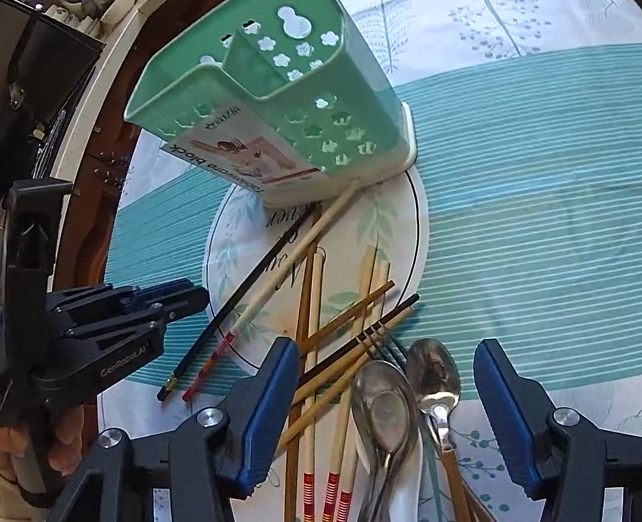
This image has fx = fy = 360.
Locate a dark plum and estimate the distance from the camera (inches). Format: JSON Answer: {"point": null, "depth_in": null}
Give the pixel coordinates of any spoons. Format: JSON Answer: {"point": [433, 370]}
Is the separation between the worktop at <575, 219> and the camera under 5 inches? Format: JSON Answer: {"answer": false}
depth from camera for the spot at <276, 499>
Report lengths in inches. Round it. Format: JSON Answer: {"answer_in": 9}
